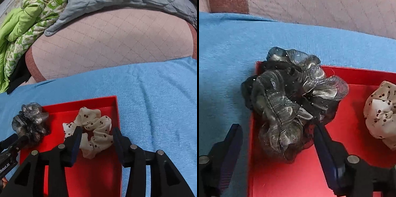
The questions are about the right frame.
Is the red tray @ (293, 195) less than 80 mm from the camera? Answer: no
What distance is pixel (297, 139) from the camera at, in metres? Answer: approx. 0.140 m
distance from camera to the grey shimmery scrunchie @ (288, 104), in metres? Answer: approx. 0.132 m
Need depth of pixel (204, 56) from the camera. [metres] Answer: approx. 0.213 m
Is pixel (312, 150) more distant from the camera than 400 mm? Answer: no
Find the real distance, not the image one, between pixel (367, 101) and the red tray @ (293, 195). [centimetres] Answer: approx. 14.4 cm
